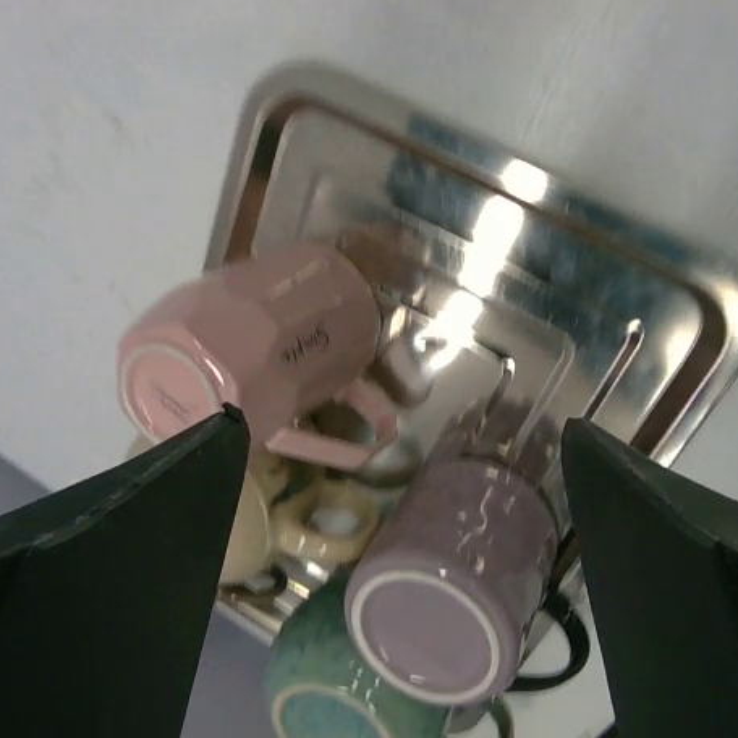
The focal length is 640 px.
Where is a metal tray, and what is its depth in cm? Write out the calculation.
Location: (607, 321)
Edge pixels: (227, 179), (699, 422)
Size in pixels = √((699 − 227)² + (422 − 179)²) = 531 px
Actual size ≈ 26.4 cm
Distance from the camera = focal length × actual size / size in pixels = 640 × 26.4 / 531 = 31.8 cm
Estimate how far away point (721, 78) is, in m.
0.247
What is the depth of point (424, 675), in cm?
28.6
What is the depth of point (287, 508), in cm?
32.5
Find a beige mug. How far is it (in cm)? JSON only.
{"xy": [287, 507], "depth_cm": 32.5}
